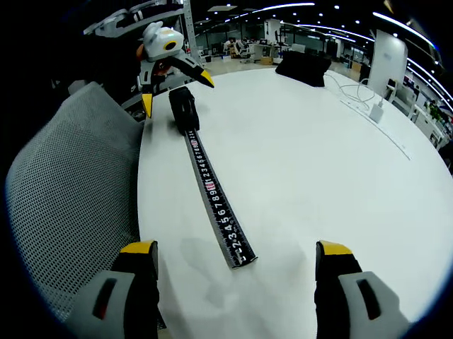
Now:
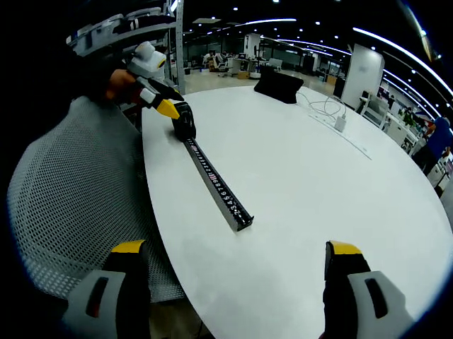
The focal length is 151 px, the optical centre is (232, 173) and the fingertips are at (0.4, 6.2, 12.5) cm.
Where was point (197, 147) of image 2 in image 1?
[198, 142]
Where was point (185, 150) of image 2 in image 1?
[184, 145]
